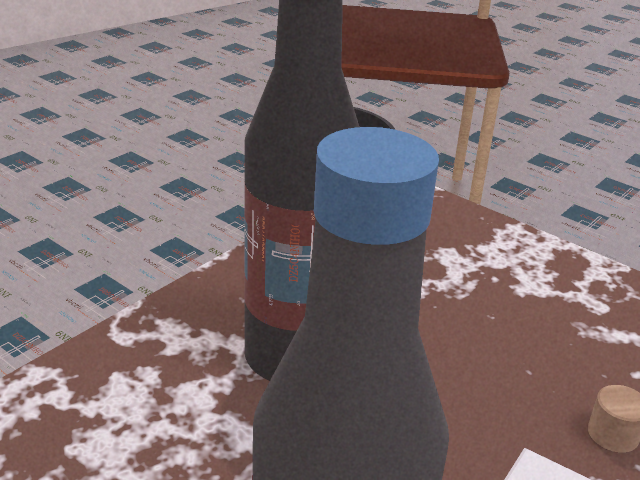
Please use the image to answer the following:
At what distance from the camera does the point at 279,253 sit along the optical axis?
420 millimetres

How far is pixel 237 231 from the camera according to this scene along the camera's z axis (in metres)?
2.045

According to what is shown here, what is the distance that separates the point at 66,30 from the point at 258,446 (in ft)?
10.272

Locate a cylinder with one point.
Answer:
(616, 418)

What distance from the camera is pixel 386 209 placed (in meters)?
0.195

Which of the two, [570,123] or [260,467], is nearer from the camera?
[260,467]

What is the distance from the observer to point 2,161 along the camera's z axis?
228.3 cm

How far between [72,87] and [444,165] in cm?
125.1

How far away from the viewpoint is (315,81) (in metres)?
0.383

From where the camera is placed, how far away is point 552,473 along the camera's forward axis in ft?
1.066

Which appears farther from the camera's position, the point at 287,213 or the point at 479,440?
the point at 479,440

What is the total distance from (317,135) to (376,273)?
0.632 ft

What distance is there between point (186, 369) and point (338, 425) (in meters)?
0.263

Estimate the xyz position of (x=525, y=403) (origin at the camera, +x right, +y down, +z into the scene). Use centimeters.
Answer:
(11.5, 9.1, 46.5)

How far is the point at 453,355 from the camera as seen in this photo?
49.6cm

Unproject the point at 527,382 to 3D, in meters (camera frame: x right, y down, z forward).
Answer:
(0.120, 0.082, 0.479)

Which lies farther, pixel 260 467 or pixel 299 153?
pixel 299 153

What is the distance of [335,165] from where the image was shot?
197mm
